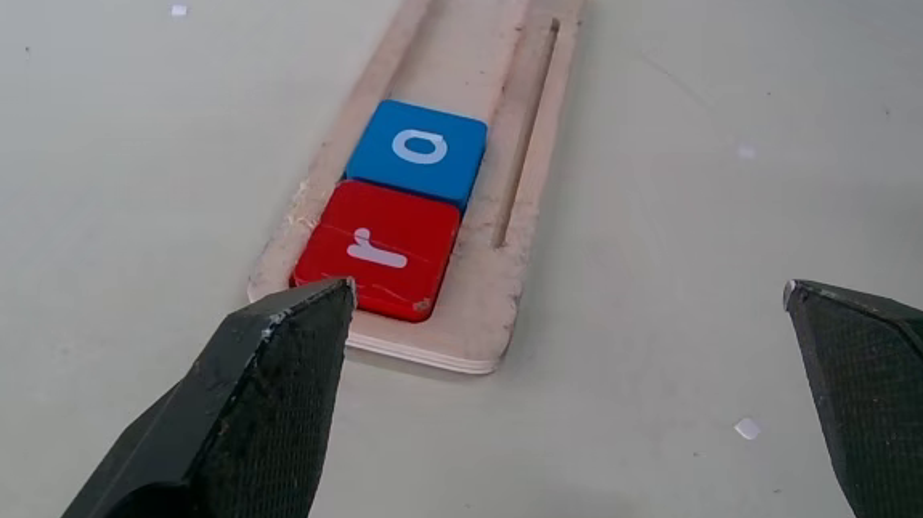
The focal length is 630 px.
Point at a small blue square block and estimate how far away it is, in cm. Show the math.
Location: (414, 149)
Endpoints: (363, 135), (478, 168)
Size in the image = sqrt((478 - 363)^2 + (168 - 135)^2) = 120 px
Real size ≈ 3.2 cm
Depth = focal length * real size / size in the image = 630 * 3.2 / 120 = 16.8 cm
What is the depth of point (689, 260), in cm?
16.9
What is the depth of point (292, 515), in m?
0.077
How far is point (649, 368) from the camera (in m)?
0.148
